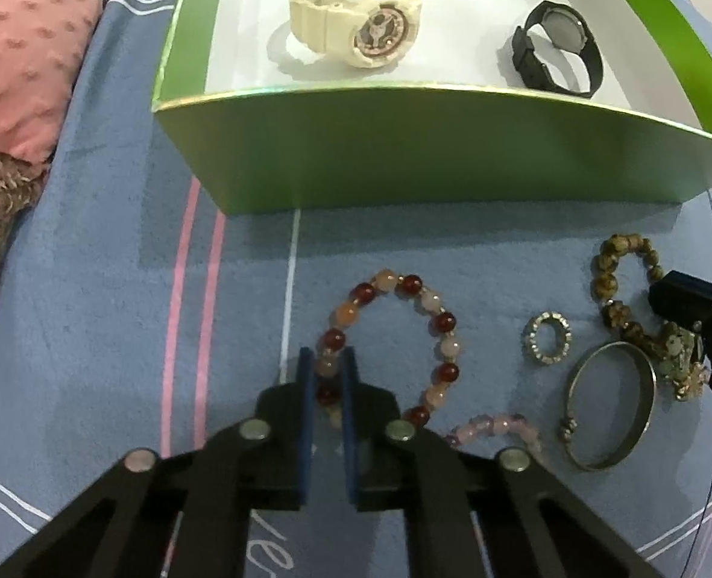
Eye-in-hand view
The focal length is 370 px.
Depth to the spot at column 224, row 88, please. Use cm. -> 13.8 centimeters
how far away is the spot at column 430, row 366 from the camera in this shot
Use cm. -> 13.8 centimeters
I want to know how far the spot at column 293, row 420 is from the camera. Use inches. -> 3.4 inches
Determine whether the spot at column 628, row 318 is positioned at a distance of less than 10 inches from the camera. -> yes
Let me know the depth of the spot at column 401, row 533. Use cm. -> 12.5 centimeters
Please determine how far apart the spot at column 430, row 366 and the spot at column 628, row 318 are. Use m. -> 0.107 meters
